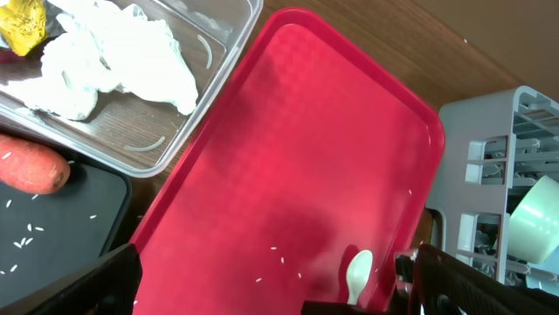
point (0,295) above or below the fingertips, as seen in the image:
Below
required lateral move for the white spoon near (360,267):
Right
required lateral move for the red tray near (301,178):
Right
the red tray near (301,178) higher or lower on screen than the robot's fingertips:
Higher
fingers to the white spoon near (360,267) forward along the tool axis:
0.183 metres
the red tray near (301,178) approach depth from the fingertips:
0.223 metres
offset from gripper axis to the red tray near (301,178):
0.026 metres to the right; 0.098 metres down
